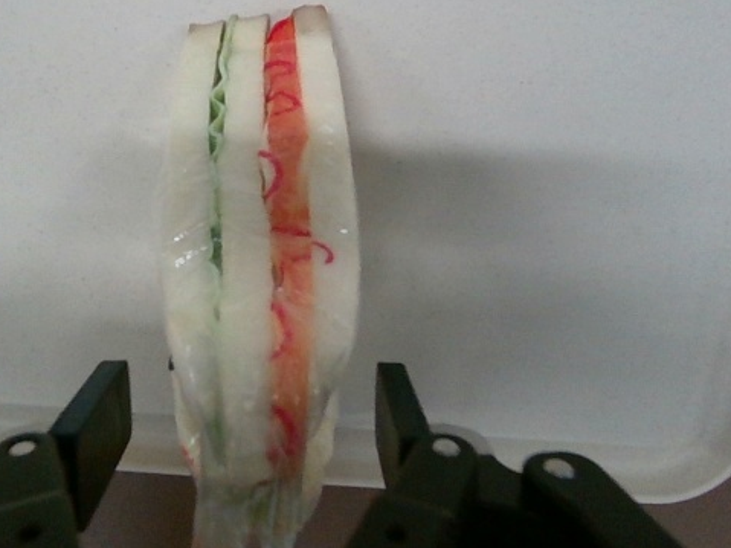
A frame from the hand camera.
Vertical direction from the tool axis to the sandwich in wrist view:
Up.
the sandwich distance from viewpoint:
5.8 in.
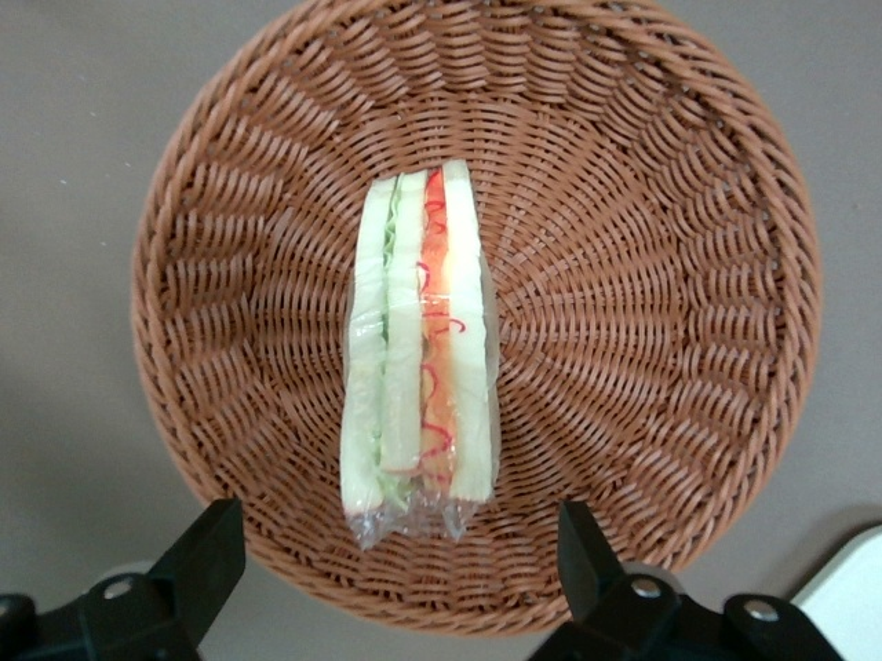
Vertical direction from the tool axis to the basket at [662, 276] in wrist view:
Up.
the basket distance from viewpoint:
10.2 in.
